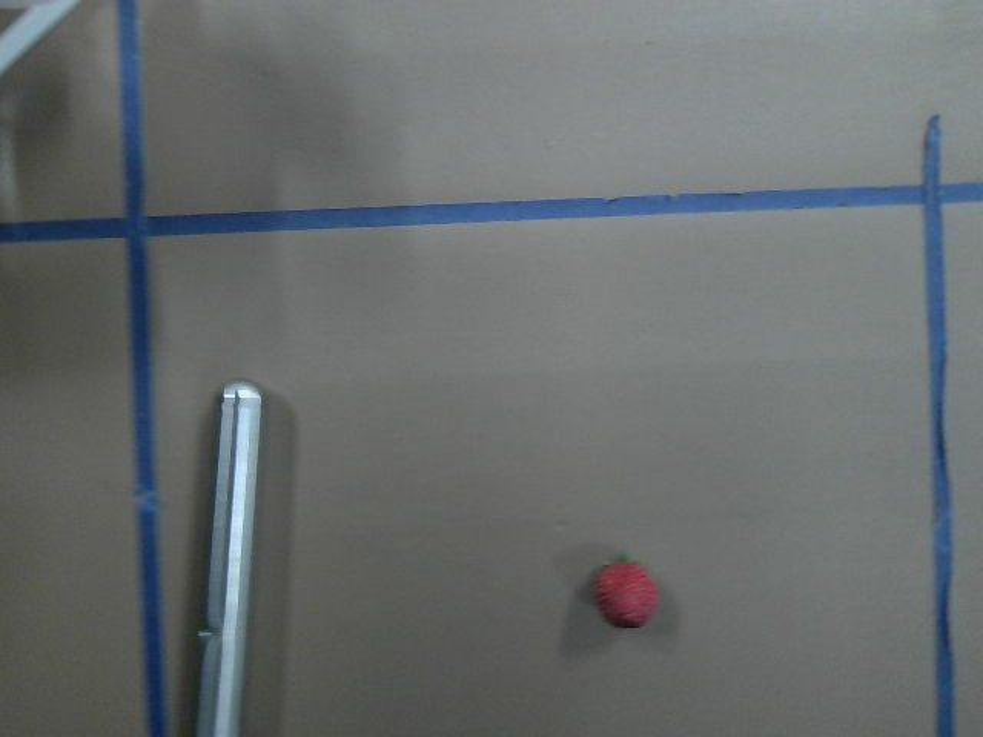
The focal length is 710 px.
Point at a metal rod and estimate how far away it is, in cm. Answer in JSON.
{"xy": [226, 610], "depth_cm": 33.5}
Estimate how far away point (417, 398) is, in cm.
35.5
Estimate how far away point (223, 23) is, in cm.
35.0
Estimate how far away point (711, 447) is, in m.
0.358
